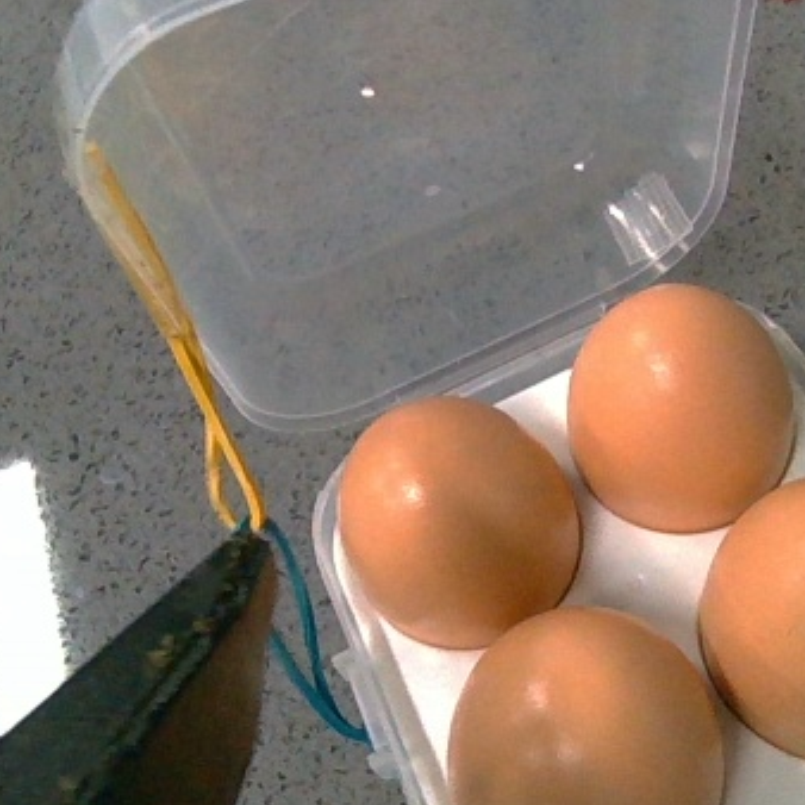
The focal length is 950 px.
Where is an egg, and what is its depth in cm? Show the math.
Location: (587, 737)
Edges: (448, 758), (722, 758)
Span in the image = 722 - 448 = 274 px
Physical span ~ 4.1 cm
Depth = focal length * physical span / span in the image = 950 * 4.1 / 274 = 14.2 cm
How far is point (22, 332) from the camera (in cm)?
29.2
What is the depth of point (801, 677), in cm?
13.6
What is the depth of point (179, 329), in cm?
15.0
